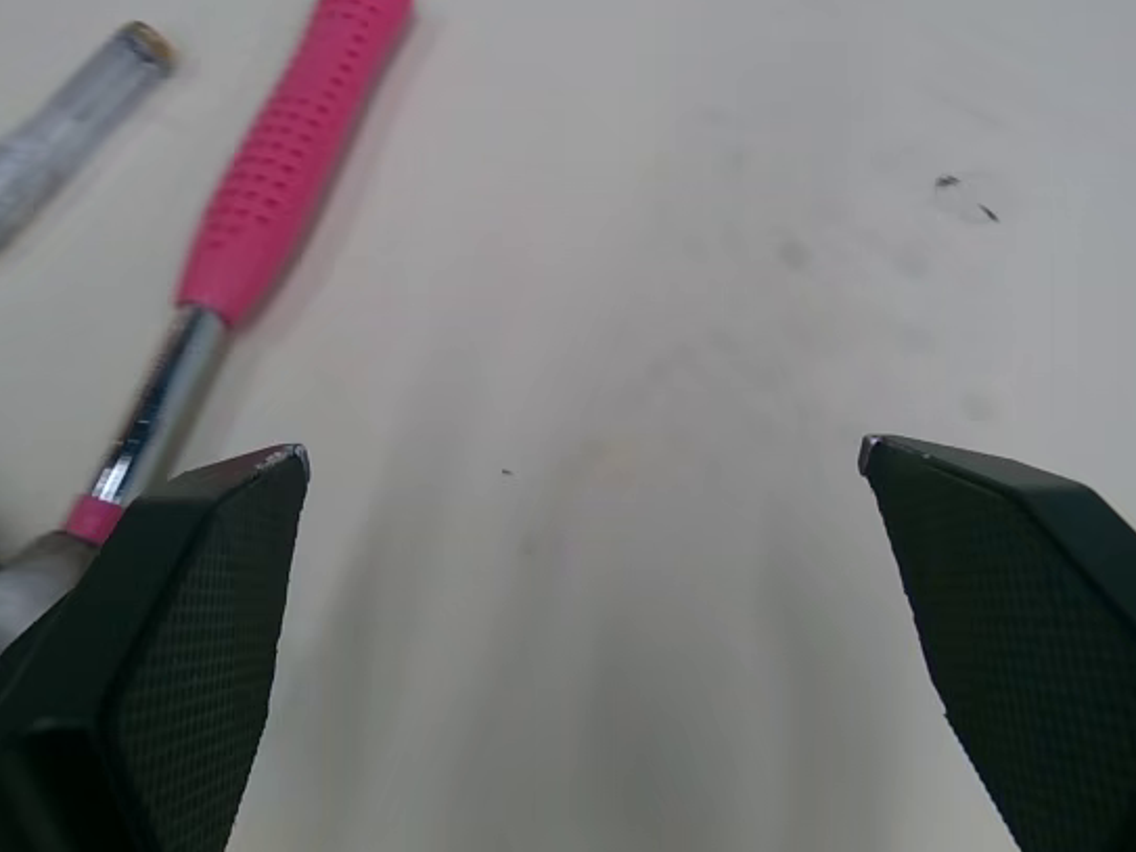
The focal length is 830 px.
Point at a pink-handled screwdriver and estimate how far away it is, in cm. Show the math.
Position in the image: (266, 197)
Edges: (195, 236), (277, 277)
Size in pixels = √((277 − 195)² + (277 − 236)²) = 92 px
Actual size ≈ 1.9 cm
Distance from the camera = focal length × actual size / size in pixels = 830 × 1.9 / 92 = 17.1 cm
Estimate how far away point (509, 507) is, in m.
0.161
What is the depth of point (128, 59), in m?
0.207
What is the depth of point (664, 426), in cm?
16.7
